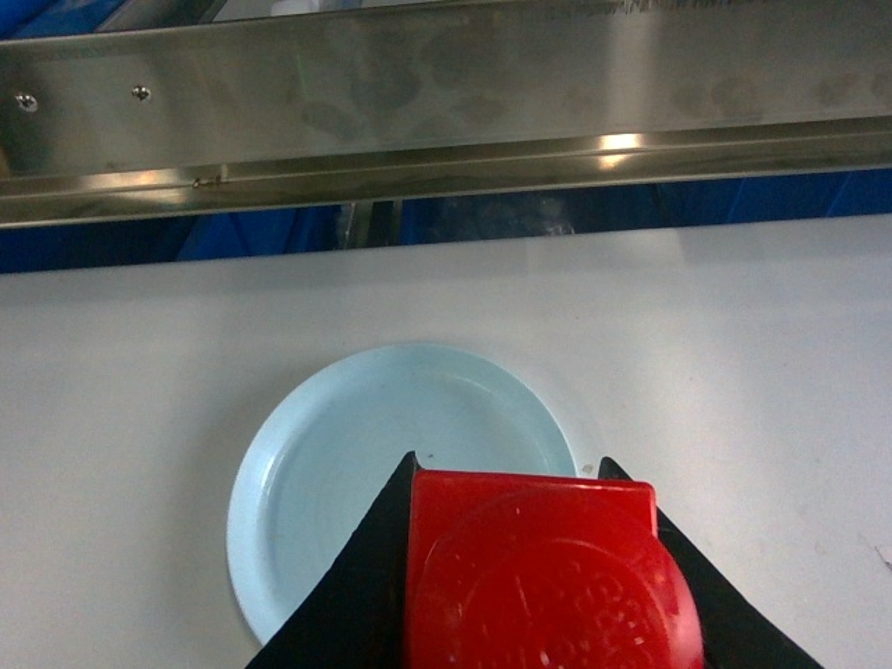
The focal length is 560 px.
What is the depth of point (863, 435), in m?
0.315
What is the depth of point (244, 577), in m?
0.279
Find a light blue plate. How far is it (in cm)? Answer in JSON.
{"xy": [329, 446], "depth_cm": 32.4}
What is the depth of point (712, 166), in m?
0.310
